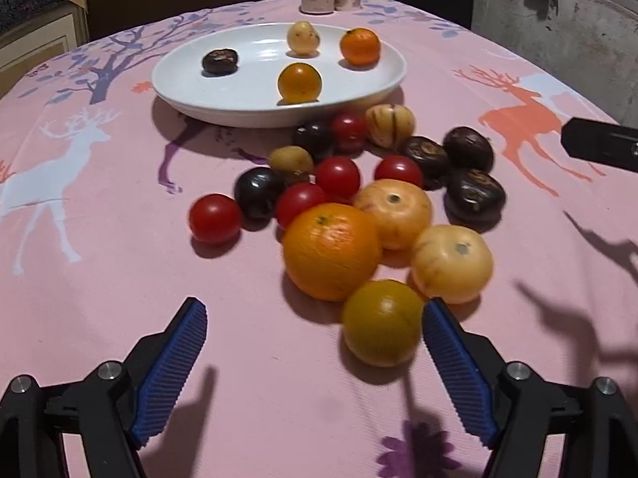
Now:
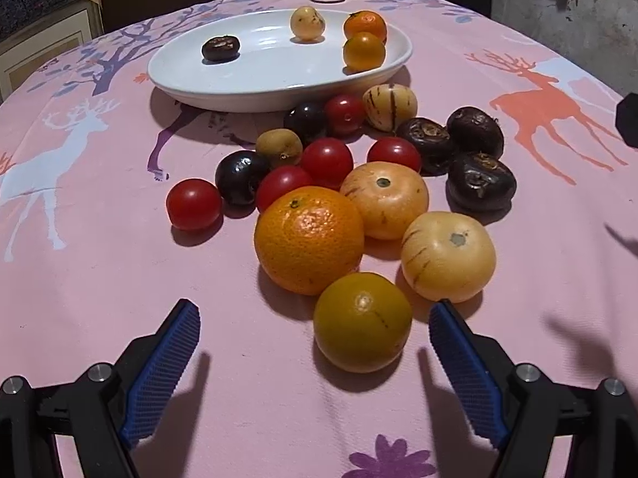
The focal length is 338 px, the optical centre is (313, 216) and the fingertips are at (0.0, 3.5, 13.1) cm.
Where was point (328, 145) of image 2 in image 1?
[338, 163]
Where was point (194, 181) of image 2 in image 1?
[215, 197]
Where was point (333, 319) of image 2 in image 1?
[362, 320]
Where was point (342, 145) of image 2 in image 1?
[350, 162]
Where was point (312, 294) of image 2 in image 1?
[336, 300]
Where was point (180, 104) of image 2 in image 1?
[185, 117]
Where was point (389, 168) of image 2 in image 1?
[397, 185]
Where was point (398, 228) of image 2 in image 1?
[408, 239]
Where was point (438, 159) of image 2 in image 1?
[436, 175]
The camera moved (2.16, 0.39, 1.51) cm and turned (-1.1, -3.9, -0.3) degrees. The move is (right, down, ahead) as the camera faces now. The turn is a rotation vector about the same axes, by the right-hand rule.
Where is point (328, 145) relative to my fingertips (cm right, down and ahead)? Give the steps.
Same point in image 1: (338, 163)
Lens distortion: small
With the camera's turn undone = (338, 163) rotated by (1.1, 3.9, 0.3) degrees = (362, 156)
Disparity in x = 362 - 328 = 34 px
Pixels from centre = 362 - 313 = 49 px
Depth = (focal length * move right - pixels from centre * move ahead) / disparity = (338 * 2.16 - 49 * 1.51) / 34 = (730.08 - 73.99) / 34 = 656.09 / 34 = 19.3 cm
Right of the camera = (x - centre x) * depth / focal length = (328 - 313) * 19.3 / 338 = 0.9 cm
Down from the camera = (y - centre y) * depth / focal length = (145 - 216) * 19.3 / 338 = -4.1 cm
From the fingertips = (right, down, depth) - fingertips = (0.9, -4.1, 19.3) - (0.0, 3.5, 13.1) = (0.9, -7.6, 6.2) cm
Between the fingers? no
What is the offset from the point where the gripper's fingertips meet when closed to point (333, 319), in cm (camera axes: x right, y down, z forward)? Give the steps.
Same point in image 1: (362, 320)
Lens distortion: small
With the camera's turn undone = (362, 320) rotated by (1.1, 3.9, 0.3) degrees = (385, 314)
Disparity in x = 385 - 333 = 52 px
Pixels from centre = 385 - 313 = 72 px
Depth = (focal length * move right - pixels from centre * move ahead) / disparity = (338 * 2.16 - 72 * 1.51) / 52 = (730.08 - 108.72) / 52 = 621.36 / 52 = 11.9 cm
Right of the camera = (x - centre x) * depth / focal length = (333 - 313) * 11.9 / 338 = 0.7 cm
Down from the camera = (y - centre y) * depth / focal length = (319 - 216) * 11.9 / 338 = 3.6 cm
From the fingertips = (right, down, depth) - fingertips = (0.7, 3.6, 11.9) - (0.0, 3.5, 13.1) = (0.7, 0.1, -1.2) cm
Between the fingers? yes
